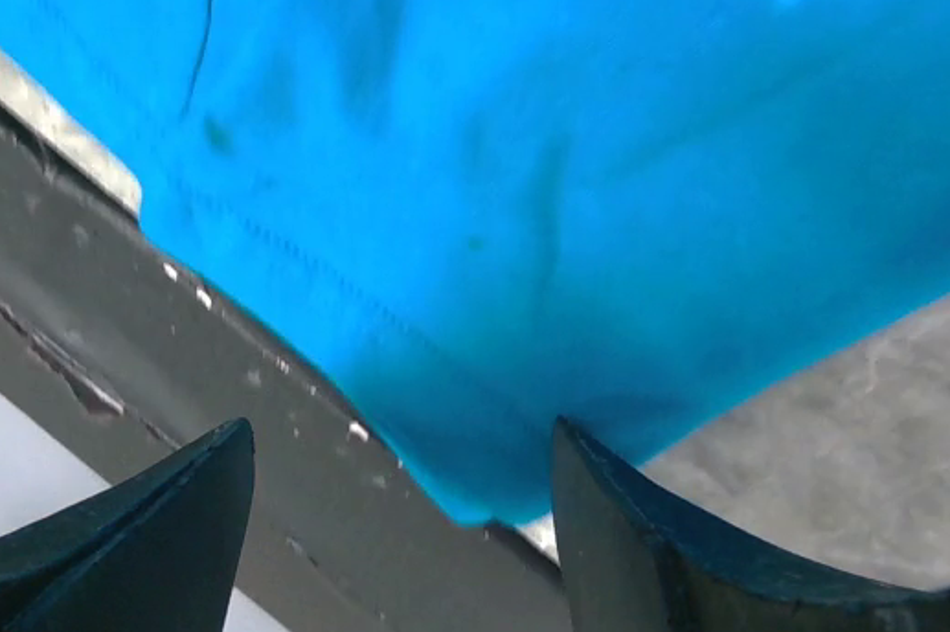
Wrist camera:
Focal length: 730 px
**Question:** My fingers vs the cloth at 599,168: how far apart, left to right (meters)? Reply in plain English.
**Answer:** The arm's lateral step to align the jaws with the cloth at 599,168 is 0.033 meters right.

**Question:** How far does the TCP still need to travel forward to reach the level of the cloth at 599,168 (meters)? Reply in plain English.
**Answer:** The approach-axis offset between the TCP and the cloth at 599,168 is 0.014 meters.

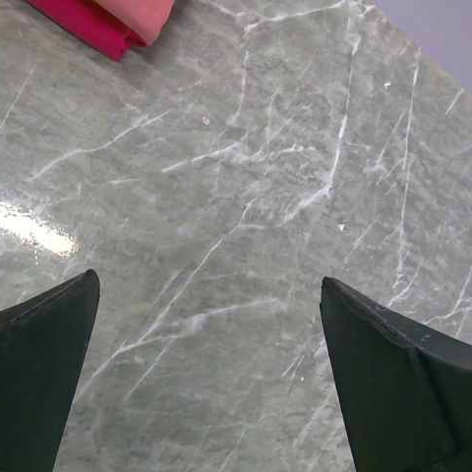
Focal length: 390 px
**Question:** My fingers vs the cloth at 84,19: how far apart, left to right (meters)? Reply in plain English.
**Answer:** The arm's lateral step to align the jaws with the cloth at 84,19 is 0.103 meters left.

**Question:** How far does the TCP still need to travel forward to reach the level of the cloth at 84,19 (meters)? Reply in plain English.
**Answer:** The approach-axis offset between the TCP and the cloth at 84,19 is 0.228 meters.

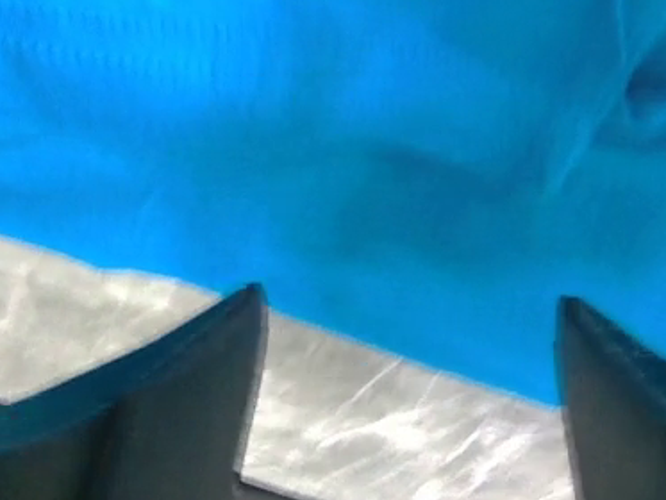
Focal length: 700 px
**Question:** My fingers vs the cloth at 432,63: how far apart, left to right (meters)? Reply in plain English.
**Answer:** The arm's lateral step to align the jaws with the cloth at 432,63 is 0.005 meters right.

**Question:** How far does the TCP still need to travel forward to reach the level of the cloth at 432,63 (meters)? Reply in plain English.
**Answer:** The approach-axis offset between the TCP and the cloth at 432,63 is 0.043 meters.

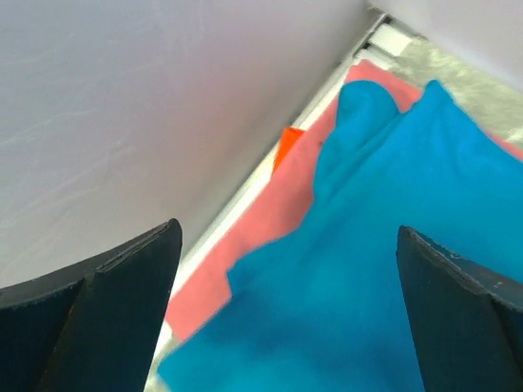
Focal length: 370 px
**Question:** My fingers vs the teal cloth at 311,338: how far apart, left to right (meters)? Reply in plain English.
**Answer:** The arm's lateral step to align the jaws with the teal cloth at 311,338 is 0.011 meters right.

